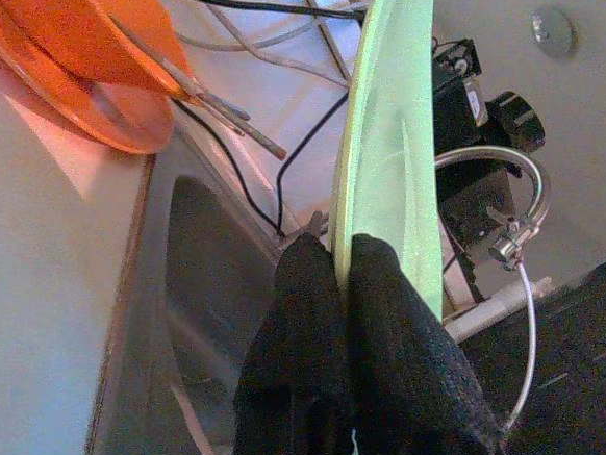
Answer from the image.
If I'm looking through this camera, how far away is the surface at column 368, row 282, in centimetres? 7.6
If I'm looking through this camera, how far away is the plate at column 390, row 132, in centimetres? 17.6
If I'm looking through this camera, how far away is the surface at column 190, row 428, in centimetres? 20.0
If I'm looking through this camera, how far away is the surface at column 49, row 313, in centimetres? 15.8
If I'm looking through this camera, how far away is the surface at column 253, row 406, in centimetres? 6.0
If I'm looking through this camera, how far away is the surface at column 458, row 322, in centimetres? 63.7
